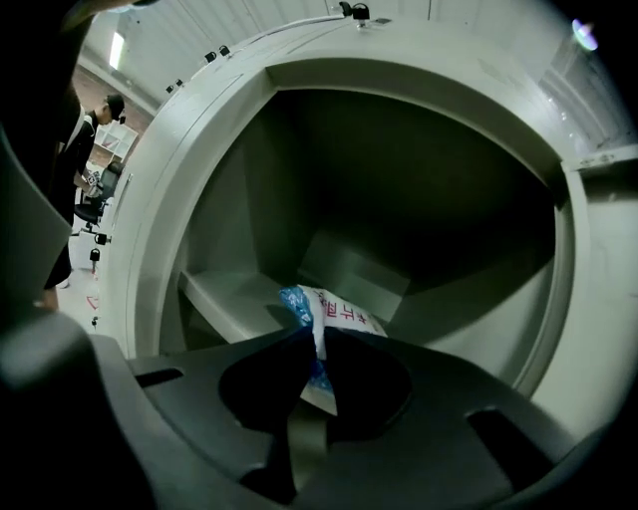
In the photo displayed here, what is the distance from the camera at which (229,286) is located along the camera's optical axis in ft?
0.54

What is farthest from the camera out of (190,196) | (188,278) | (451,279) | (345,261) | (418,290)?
(345,261)

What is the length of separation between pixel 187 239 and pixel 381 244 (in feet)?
1.42

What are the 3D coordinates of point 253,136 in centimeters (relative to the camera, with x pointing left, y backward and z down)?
(7.4, -13.8, -13.2)

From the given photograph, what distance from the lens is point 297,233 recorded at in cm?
36.2

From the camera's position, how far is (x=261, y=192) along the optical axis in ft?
0.65

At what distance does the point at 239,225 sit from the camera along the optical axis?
188mm

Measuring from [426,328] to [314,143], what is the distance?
14.12 inches

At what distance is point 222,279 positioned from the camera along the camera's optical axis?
171 mm

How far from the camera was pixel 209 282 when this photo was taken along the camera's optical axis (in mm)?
145

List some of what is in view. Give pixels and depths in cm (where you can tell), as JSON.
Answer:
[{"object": "shelf", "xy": [224, 299], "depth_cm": 13.2}, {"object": "packet", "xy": [333, 313]}]

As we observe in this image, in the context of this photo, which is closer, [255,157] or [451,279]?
[255,157]

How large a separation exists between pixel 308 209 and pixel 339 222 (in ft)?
0.45

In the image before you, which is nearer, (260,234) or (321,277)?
(260,234)

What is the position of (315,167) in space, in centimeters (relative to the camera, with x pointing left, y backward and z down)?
(0.6, -27.1, -16.6)

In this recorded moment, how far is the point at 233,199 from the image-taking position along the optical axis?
16.1 centimetres

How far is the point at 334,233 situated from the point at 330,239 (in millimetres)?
22

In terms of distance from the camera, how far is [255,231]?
8.84 inches
